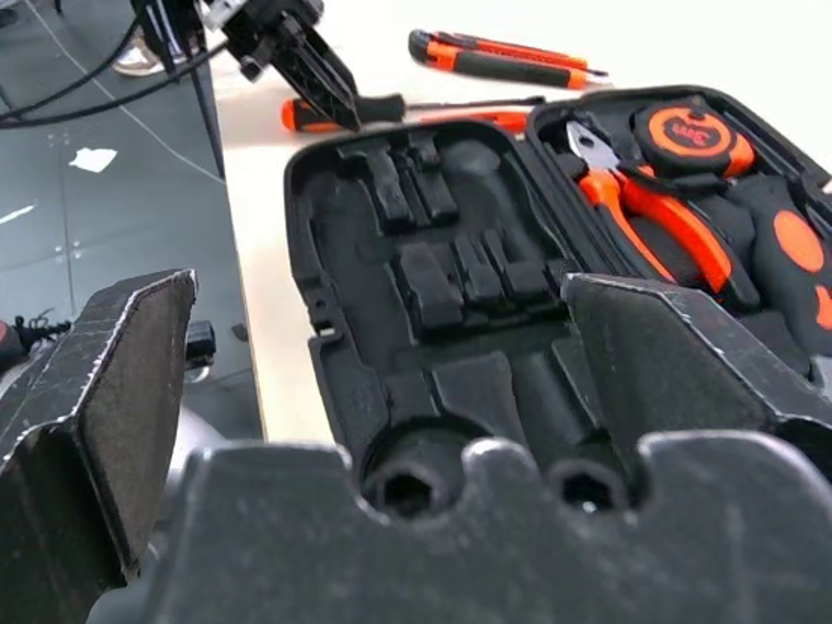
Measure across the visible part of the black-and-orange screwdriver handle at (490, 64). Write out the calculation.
Physical span: about 13.2 cm
Endpoints: (409, 44), (583, 87)
Span in pixels = sqrt((583 - 409)^2 + (87 - 44)^2) = 179 px
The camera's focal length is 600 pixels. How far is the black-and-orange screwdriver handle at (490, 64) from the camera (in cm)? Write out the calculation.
Distance from the camera = focal length * physical span / span in pixels = 600 * 13.2 / 179 = 44.2 cm
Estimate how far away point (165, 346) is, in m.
0.084
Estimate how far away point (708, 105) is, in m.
0.367
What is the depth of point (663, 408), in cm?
7.4
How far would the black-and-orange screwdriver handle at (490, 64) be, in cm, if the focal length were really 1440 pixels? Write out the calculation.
Distance from the camera = focal length * physical span / span in pixels = 1440 * 13.2 / 179 = 106.2 cm
